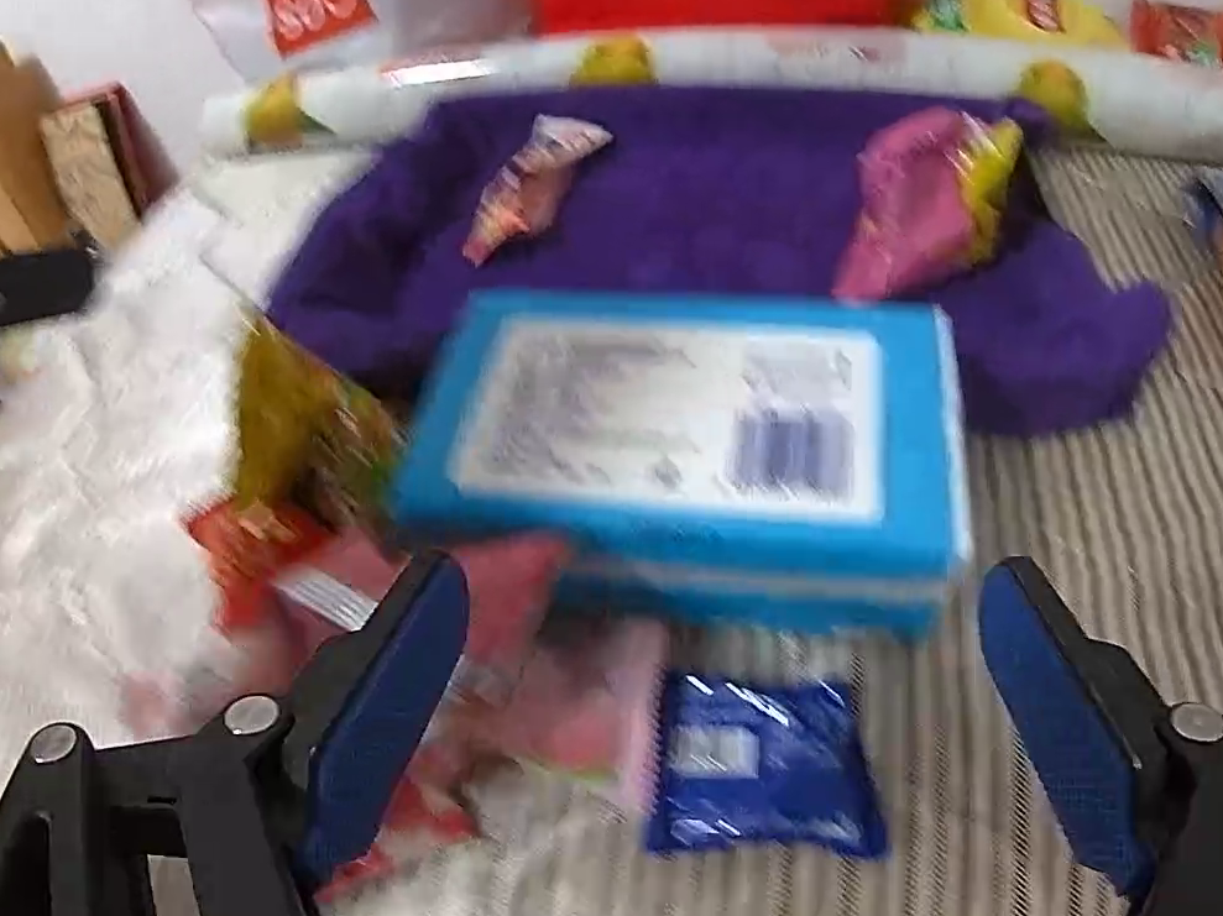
Can you tell how far the blue box is from the camera?
20.4 cm

Could you tell me whether the blue box would fit into a gap 20 cm wide? Write 1 for yes and 0 for no.
1

